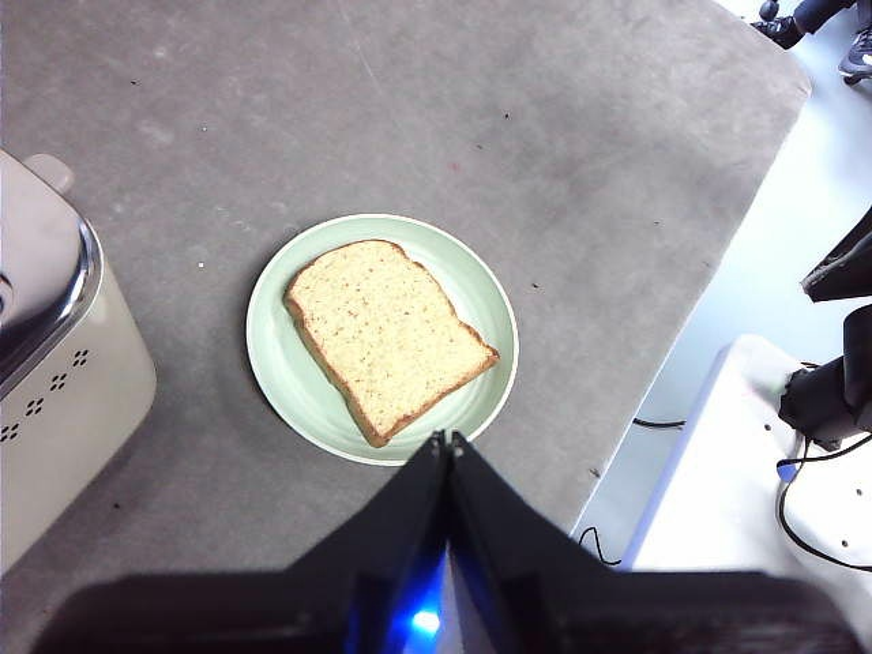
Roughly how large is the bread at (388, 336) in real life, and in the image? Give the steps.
Physical size ~ 14.2 cm
Edge pixels: (327, 253), (436, 401)
Apparent size = sqrt((436 - 327)**2 + (401 - 253)**2) = 184 px
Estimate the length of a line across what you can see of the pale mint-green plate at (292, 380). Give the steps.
Physical size ~ 20.1 cm
Edge pixels: (258, 380), (504, 293)
Apparent size = sqrt((504 - 258)**2 + (380 - 293)**2) = 261 px
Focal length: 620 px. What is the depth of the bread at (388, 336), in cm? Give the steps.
Depth = focal length * physical size / apparent size = 620 * 14.2 / 184 = 47.8 cm
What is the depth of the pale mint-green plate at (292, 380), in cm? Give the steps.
Depth = focal length * physical size / apparent size = 620 * 20.1 / 261 = 47.7 cm
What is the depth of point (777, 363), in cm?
55.2
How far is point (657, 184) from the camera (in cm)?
61.2
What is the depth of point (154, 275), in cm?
44.9
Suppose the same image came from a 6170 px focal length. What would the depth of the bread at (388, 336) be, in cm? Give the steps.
Depth = focal length * physical size / apparent size = 6170 * 14.2 / 184 = 476.2 cm
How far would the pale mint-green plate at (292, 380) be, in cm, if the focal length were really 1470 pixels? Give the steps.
Depth = focal length * physical size / apparent size = 1470 * 20.1 / 261 = 113.2 cm
